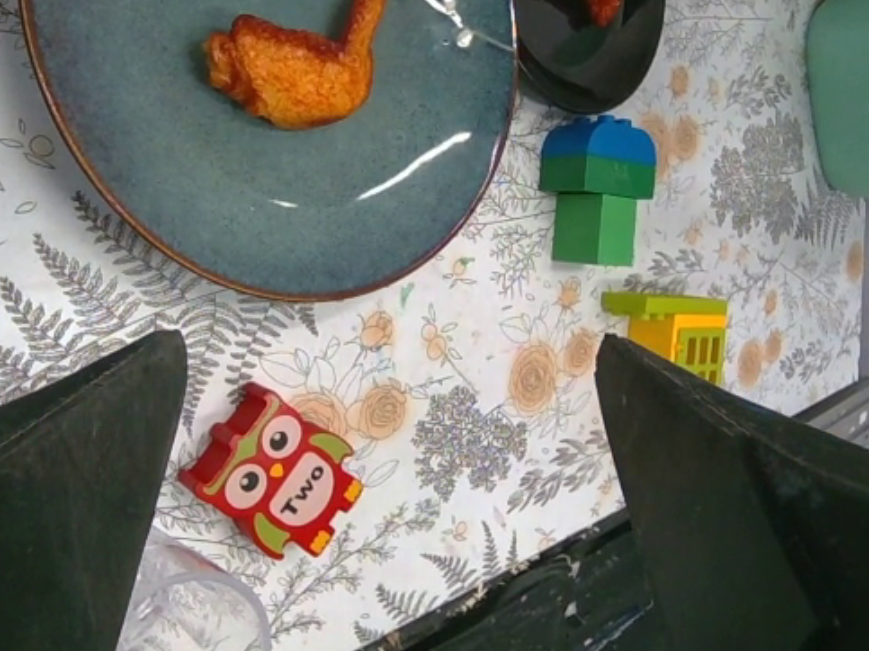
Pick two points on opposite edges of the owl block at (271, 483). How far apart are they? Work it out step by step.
True size ~ 4.9 cm
Endpoints: (240, 528), (314, 424)
Apparent size = sqrt((314 - 240)**2 + (528 - 424)**2) = 128 px
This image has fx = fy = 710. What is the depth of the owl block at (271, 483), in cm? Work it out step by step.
Depth = focal length * true size / apparent size = 710 * 4.9 / 128 = 27.2 cm
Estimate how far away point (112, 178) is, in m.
0.227
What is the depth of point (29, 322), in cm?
23.9
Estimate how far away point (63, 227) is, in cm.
24.3
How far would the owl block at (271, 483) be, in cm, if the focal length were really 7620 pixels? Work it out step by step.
Depth = focal length * true size / apparent size = 7620 * 4.9 / 128 = 291.7 cm
